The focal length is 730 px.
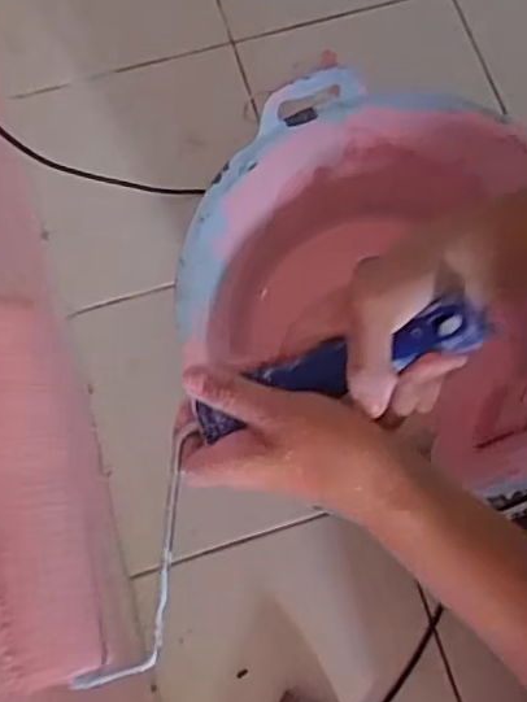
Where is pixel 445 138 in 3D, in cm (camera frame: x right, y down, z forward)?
(19.2, -22.4, 75.5)

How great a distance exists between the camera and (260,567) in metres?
0.78

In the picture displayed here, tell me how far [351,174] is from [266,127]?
12.5 cm

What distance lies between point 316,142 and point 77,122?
350 millimetres

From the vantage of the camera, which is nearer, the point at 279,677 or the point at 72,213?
the point at 279,677

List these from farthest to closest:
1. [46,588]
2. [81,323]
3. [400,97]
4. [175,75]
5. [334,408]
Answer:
[175,75] > [81,323] > [400,97] > [46,588] > [334,408]

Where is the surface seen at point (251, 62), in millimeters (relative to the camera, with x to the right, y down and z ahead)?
(-16, -376, 945)

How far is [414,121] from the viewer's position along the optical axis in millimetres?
740

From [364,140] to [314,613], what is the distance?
50.0cm

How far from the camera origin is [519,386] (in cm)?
77.0

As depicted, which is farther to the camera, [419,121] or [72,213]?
[72,213]

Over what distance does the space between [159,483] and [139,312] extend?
0.20 meters

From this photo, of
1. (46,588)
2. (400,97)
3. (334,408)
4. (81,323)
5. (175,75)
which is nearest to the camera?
(334,408)

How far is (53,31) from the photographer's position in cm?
95.2

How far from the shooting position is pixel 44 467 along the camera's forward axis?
0.44m

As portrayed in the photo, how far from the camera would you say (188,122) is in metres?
0.94

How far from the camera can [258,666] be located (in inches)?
29.48

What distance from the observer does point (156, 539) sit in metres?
0.80

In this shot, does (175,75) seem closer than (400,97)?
No

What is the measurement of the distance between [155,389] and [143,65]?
0.43 meters

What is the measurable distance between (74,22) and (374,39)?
1.311 feet

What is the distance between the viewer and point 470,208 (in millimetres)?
818

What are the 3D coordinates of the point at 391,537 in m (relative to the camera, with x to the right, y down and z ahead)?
(0.062, 0.091, 0.352)
